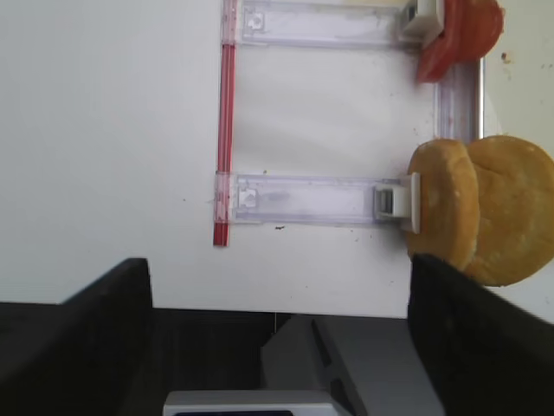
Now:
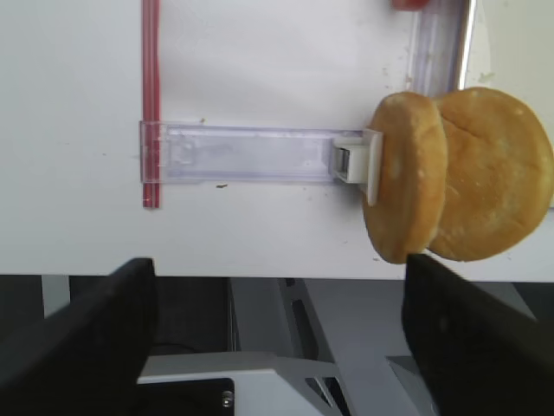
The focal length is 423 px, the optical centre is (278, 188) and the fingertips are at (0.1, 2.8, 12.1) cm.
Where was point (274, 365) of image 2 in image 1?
[330, 401]
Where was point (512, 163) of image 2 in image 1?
[532, 191]
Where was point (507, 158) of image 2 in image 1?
[527, 187]
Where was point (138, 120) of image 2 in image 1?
[213, 171]
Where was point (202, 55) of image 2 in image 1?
[267, 119]
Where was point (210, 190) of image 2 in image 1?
[270, 231]
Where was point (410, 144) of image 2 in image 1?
[445, 172]
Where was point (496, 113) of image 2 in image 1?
[512, 153]
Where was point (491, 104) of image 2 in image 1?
[507, 146]
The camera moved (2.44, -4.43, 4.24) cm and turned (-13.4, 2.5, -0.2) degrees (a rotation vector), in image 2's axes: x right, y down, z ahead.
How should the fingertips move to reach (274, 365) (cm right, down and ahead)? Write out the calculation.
Match in image 1: (330, 401)
Lens distortion: small
Without the rotation = (330, 401) rotated by (13.4, -2.5, 0.2) degrees = (307, 288)
Parallax in y = 288 - 365 = -77 px
Pixels from centre = 288 - 188 = 100 px
Depth = (focal length × move down - pixels from centre × move ahead) / parallax = (423 × (-4.43) - 100 × 4.24) / (-77) = (-1873.89 - 424) / (-77) = -2297.89 / (-77) = 29.8 cm
Right of the camera ≈ -0.2 cm
Down from the camera ≈ 12.3 cm
Offset = (right, down, depth) - fingertips = (-0.2, 12.3, 29.8) - (0.1, 2.8, 12.1) = (-0.3, 9.5, 17.7) cm
If I closed now, would that point be between the fingertips? no
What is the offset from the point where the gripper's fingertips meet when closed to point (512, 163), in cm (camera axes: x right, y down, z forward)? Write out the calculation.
Match in image 1: (532, 191)
Lens distortion: small
Without the rotation = (532, 191) rotated by (13.4, -2.5, 0.2) degrees = (514, 92)
Parallax in y = 92 - 163 = -71 px
Pixels from centre = 92 - 188 = -96 px
Depth = (focal length × move down - pixels from centre × move ahead) / parallax = (423 × (-4.43) - (-96) × 4.24) / (-71) = (-1873.89 - (-407.04)) / (-71) = -1466.85 / (-71) = 20.7 cm
Right of the camera = (x - centre x) × depth / focal length = (512 - 278) × 20.7 / 423 = 11.5 cm
Down from the camera = (y - centre y) × depth / focal length = (163 - 188) × 20.7 / 423 = -1.2 cm
Offset = (right, down, depth) - fingertips = (11.5, -1.2, 20.7) - (0.1, 2.8, 12.1) = (11.4, -4.0, 8.6) cm
If I closed now, would that point be between the fingertips? no
